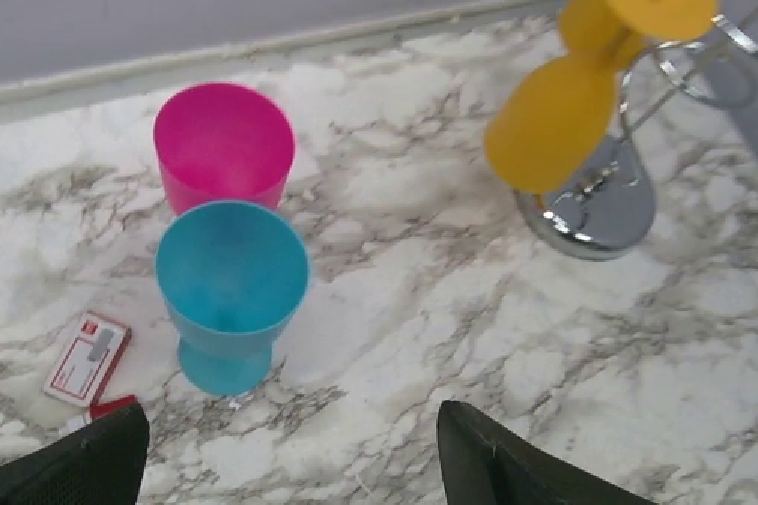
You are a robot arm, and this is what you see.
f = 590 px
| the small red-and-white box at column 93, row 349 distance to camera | 44.6cm |
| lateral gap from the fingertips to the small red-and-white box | Left: 16.3cm |
